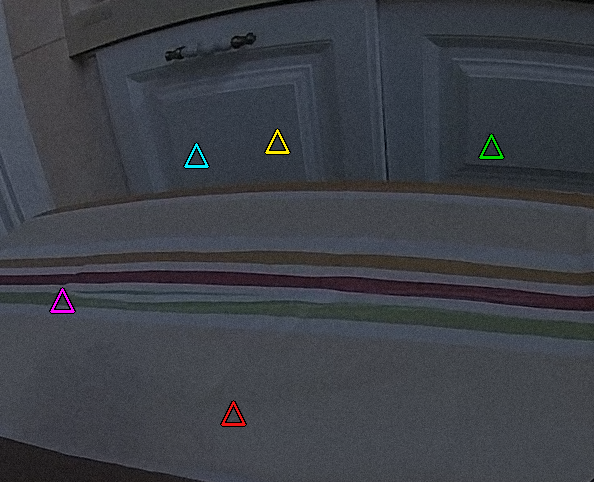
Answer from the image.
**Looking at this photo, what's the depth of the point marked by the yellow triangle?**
25.3 inches

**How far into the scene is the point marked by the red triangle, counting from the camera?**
7.3 inches

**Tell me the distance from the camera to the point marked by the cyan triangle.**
27.0 inches

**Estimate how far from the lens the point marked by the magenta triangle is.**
11.6 inches

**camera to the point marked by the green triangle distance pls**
22.6 inches

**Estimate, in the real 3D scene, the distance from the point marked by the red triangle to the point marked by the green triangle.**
19.6 inches

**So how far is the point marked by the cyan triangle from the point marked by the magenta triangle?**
16.5 inches

